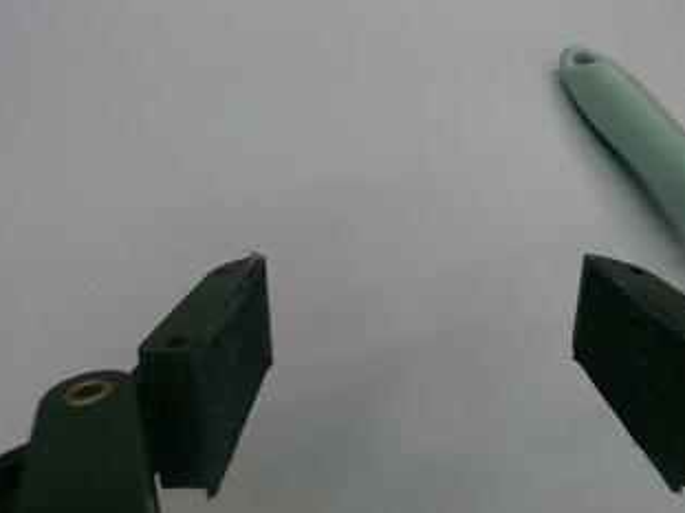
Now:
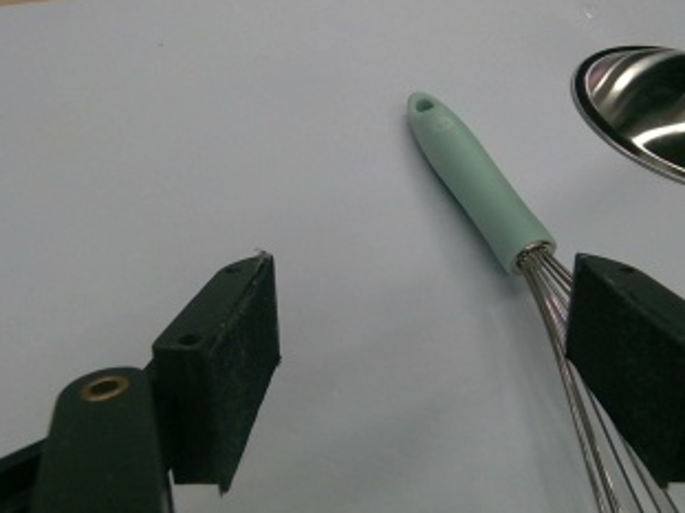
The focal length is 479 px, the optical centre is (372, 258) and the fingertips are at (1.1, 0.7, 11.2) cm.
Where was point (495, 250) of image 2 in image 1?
[674, 217]
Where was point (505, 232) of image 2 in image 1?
out of view
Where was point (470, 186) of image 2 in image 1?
[647, 144]
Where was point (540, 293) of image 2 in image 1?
out of view
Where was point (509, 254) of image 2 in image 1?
out of view
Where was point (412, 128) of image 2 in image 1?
[566, 84]
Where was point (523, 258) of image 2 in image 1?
out of view
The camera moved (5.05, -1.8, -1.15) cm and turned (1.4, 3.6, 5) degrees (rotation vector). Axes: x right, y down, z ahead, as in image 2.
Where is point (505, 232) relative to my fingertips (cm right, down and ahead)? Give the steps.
Match in image 1: out of view, so can't triangulate
Estimated depth ≈ 18.6 cm
Right of the camera = (x - centre x) · depth / focal length = (505 - 372) · 18.6 / 479 = 5.2 cm
Down from the camera = (y - centre y) · depth / focal length = (232 - 258) · 18.6 / 479 = -1.0 cm
Offset = (right, down, depth) - fingertips = (5.2, -1.0, 18.6) - (1.1, 0.7, 11.2) = (4.1, -1.7, 7.4) cm
Between the fingers? no
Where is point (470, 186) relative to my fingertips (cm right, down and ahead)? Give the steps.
Match in image 1: (647, 144)
Lens distortion: small
Without the rotation = (647, 144) rotated by (-1.4, -3.6, -5) degrees = (597, 138)
Parallax in x = 597 - 470 = 127 px
Pixels from centre = 597 - 372 = 225 px
Depth = (focal length · move right - pixels from centre · move ahead) / parallax = (479 · 5.05 - 225 · (-1.15)) / 127 = (2418.95 - (-258.75)) / 127 = 2677.7 / 127 = 21.1 cm
Right of the camera = (x - centre x) · depth / focal length = (470 - 372) · 21.1 / 479 = 4.3 cm
Down from the camera = (y - centre y) · depth / focal length = (186 - 258) · 21.1 / 479 = -3.2 cm
Offset = (right, down, depth) - fingertips = (4.3, -3.2, 21.1) - (1.1, 0.7, 11.2) = (3.2, -3.9, 9.9) cm
Between the fingers? no
